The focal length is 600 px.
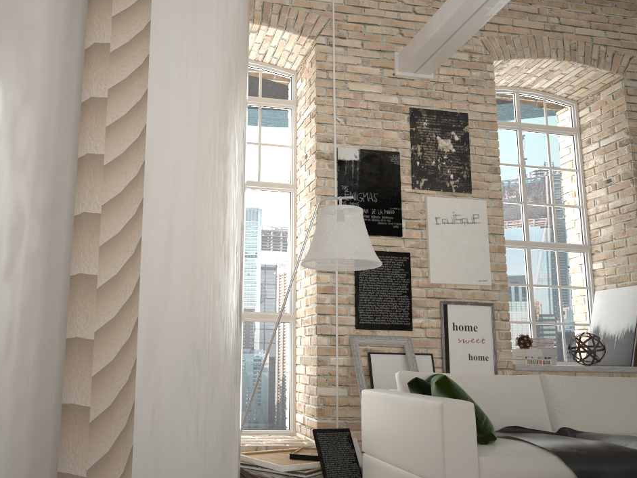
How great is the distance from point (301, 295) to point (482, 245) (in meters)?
1.68

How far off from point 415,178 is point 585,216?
92.8 inches

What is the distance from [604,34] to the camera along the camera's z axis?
21.5 feet

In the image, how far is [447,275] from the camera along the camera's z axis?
5480 millimetres

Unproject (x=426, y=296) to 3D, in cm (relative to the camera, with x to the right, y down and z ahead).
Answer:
(93, 50, 542)

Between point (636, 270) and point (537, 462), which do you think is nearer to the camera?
point (537, 462)

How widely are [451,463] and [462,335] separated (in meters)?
2.57

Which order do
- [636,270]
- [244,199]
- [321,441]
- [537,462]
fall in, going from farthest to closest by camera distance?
[636,270], [321,441], [537,462], [244,199]

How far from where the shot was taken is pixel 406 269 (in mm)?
5382

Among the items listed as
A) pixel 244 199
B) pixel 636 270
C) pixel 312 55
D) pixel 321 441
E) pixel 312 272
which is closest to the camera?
pixel 244 199

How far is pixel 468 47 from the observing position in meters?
6.04

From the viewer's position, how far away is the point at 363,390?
396cm

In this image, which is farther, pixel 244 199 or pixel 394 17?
pixel 394 17

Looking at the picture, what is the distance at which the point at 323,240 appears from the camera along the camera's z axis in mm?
3301

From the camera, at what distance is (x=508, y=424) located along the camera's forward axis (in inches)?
153

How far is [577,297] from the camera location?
669 cm

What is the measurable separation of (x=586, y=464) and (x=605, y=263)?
3.91m

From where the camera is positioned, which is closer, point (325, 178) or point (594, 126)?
point (325, 178)

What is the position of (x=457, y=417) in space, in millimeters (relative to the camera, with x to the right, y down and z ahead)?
(659, 857, 3005)

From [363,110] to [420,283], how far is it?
5.39ft

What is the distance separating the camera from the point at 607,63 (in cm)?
648

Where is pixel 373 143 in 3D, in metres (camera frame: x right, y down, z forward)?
(0.49, -0.86, 5.54)

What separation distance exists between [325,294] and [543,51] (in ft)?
11.0
